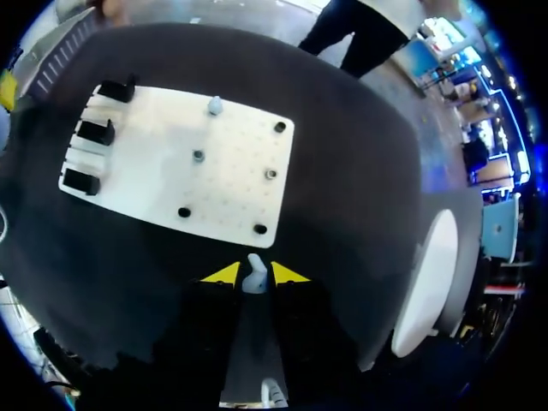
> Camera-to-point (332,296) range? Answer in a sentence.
Its depth is about 0.222 metres.
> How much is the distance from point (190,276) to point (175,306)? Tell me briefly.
approx 0.047 metres
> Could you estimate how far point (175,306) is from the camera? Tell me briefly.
About 0.167 metres from the camera.
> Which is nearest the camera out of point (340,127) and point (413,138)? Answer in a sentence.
It looks like point (340,127) is nearer.
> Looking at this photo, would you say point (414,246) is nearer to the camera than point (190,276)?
no
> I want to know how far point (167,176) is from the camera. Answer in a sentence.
I'd estimate 0.171 metres.
